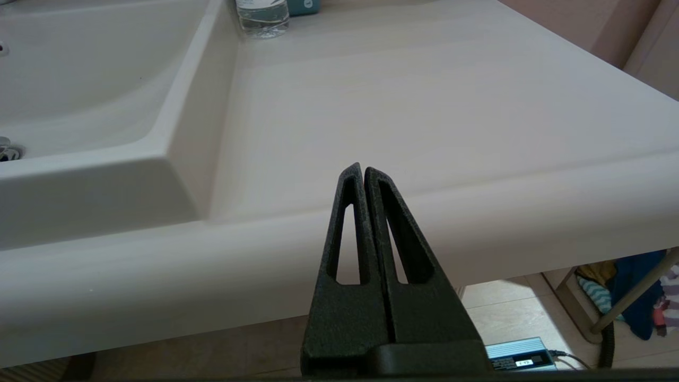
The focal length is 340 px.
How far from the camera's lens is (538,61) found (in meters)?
0.334

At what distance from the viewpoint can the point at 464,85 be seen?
1.032 ft

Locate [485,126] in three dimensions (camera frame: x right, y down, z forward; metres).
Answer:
(0.114, -0.053, 0.270)

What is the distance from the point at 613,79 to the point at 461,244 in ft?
0.771

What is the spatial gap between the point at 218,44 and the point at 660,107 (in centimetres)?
38.7

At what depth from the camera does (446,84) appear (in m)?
0.319

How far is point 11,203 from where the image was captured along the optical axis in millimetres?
186

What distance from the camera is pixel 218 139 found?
0.908 ft

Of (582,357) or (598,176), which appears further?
(582,357)

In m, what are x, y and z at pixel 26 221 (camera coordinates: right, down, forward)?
(-0.182, 0.017, 0.194)

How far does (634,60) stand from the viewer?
0.618m

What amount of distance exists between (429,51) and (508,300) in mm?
888

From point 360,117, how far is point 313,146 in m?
0.053

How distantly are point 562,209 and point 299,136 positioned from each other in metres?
0.193

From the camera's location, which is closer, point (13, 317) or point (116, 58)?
point (13, 317)

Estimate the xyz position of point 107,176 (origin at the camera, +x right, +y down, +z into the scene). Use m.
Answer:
(-0.128, -0.009, 0.185)

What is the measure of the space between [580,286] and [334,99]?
1.005 metres

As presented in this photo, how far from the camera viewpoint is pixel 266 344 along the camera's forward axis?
36.06 inches

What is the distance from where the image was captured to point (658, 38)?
575 millimetres

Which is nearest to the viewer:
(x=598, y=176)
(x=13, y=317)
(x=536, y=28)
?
(x=13, y=317)

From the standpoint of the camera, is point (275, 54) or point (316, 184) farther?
point (275, 54)

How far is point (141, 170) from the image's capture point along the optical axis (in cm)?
18.7

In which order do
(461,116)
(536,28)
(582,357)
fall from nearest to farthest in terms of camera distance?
(461,116)
(536,28)
(582,357)
